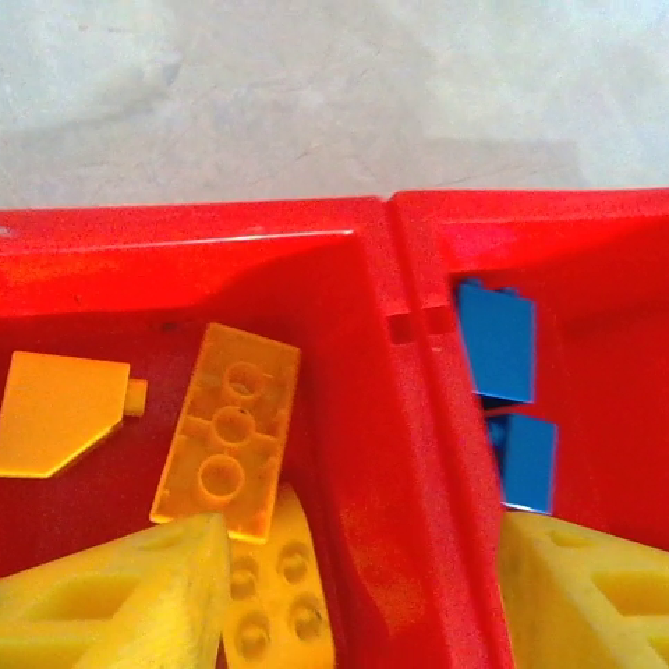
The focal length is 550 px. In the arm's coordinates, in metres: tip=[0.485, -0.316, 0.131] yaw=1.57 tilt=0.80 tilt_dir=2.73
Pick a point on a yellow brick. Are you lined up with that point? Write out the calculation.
Yellow brick: at (269, 600)
Going straight down, the gripper lands at: (276, 521)
Gap right in the picture ≈ 0.003 m
Gap up in the picture ≈ -0.023 m
Picture right, in the arm's axes = (cos(yaw), sin(yaw)) = (cos(1.57), sin(1.57)) = (0.001, 1.000)
Picture up, in the arm's axes = (-sin(yaw), cos(yaw)) = (-1.000, 0.001)
Move = gap right × picture right + gap up × picture up = 0.003 × (0.001, 1.000) + (-0.023) × (-1.000, 0.001) = (0.023, 0.003) m
New position = tip + move = (0.485, -0.316) + (0.023, 0.003) = (0.508, -0.313) m
Length of the move = √(0.023² + 0.003²) = 0.023 m
Lined up (within 0.02 m)? 0.023 ≥ 0.02, so no
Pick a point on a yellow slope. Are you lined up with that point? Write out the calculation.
Yellow slope: at (53, 413)
Going straight down, the gripper lands at: (276, 521)
Gap right in the picture ≈ -0.058 m
Gap up in the picture ≈ 0.028 m
Picture right, in the arm's axes = (cos(yaw), sin(yaw)) = (cos(1.57), sin(1.57)) = (0.001, 1.000)
Picture up, in the arm's axes = (-sin(yaw), cos(yaw)) = (-1.000, 0.001)
Move = gap right × picture right + gap up × picture up = -0.058 × (0.001, 1.000) + 0.028 × (-1.000, 0.001) = (-0.028, -0.058) m
New position = tip + move = (0.485, -0.316) + (-0.028, -0.058) = (0.457, -0.374) m
Length of the move = √((-0.028)² + (-0.058)²) = 0.064 m
Lined up (within 0.02 m)? 0.064 ≥ 0.02, so no
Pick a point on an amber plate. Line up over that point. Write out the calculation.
Amber plate: at (227, 429)
Going straight down, the gripper lands at: (276, 521)
Gap right in the picture ≈ -0.013 m
Gap up in the picture ≈ 0.025 m
Picture right, in the arm's axes = (cos(yaw), sin(yaw)) = (cos(1.57), sin(1.57)) = (0.001, 1.000)
Picture up, in the arm's axes = (-sin(yaw), cos(yaw)) = (-1.000, 0.001)
Move = gap right × picture right + gap up × picture up = -0.013 × (0.001, 1.000) + 0.025 × (-1.000, 0.001) = (-0.025, -0.013) m
New position = tip + move = (0.485, -0.316) + (-0.025, -0.013) = (0.460, -0.329) m
Length of the move = √((-0.025)² + (-0.013)²) = 0.028 m
Already lined up (within 0.02 m)? 0.028 ≥ 0.02, so no
